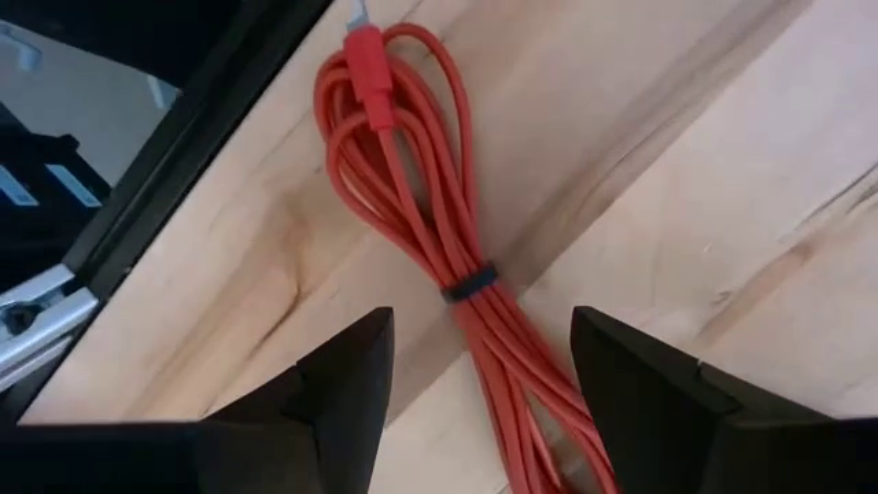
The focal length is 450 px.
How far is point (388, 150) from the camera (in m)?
0.11
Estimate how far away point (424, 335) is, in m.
0.12
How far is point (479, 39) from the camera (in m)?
0.11
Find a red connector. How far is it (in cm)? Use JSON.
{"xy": [364, 41], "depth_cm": 10.0}
